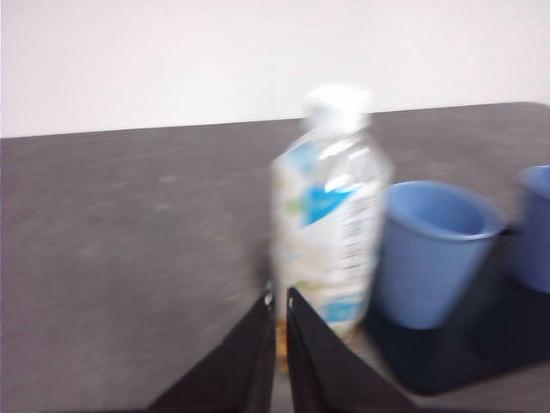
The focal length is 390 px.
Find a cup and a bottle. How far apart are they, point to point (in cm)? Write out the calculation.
Cup: pixel (418, 266), depth ≈ 30.1 cm
Bottle: pixel (333, 174), depth ≈ 21.8 cm
Offset across the image ≈ 10.0 cm
Depth offset = 30.1 - 21.8 = 8.3 cm
Total distance = √(offset across the image² + depth offset²) = √(10.0² + 8.3²) = 13.0 cm
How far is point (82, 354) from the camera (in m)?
0.30
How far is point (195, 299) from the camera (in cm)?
35.9
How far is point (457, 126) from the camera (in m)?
0.81
